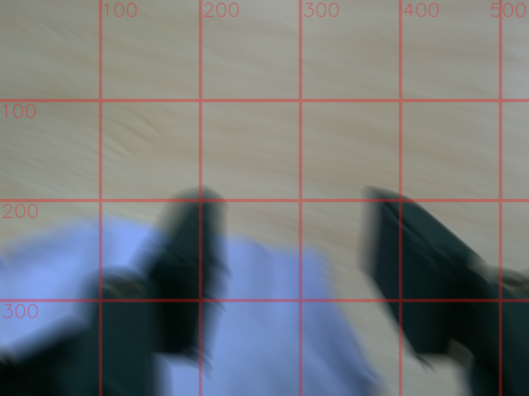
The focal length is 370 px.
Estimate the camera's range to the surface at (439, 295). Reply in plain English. Looking through the camera, the surface at (439, 295) is about 68 mm away.
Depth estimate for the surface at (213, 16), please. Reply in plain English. The surface at (213, 16) has a depth from the camera of 364 mm.
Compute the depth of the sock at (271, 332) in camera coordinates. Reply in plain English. Looking through the camera, the sock at (271, 332) is about 159 mm away.
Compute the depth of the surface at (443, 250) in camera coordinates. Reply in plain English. The distance between the lens and the surface at (443, 250) is 70 mm.
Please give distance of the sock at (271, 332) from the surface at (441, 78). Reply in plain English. The sock at (271, 332) and the surface at (441, 78) sit about 216 mm from each other.
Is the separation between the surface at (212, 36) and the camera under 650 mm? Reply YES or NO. YES
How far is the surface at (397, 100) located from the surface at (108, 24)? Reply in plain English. The Euclidean distance from the surface at (397, 100) to the surface at (108, 24) measures 301 mm.
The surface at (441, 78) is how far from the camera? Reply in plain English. As far as I can tell, the surface at (441, 78) is 263 mm from the camera.
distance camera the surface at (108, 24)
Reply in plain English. The range from the camera to the surface at (108, 24) is 375 mm.
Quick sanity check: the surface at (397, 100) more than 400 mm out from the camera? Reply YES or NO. NO
